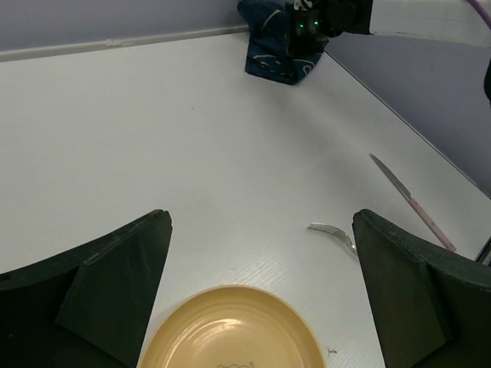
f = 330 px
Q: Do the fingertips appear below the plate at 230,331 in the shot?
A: No.
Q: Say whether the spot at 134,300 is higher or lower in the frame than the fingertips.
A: In the frame, the spot at 134,300 appears lower than the fingertips.
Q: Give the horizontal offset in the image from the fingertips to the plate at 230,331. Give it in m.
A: It's 0.045 m left.
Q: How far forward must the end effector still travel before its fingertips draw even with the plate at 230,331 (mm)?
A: Roughly 20 mm ahead of the tips.
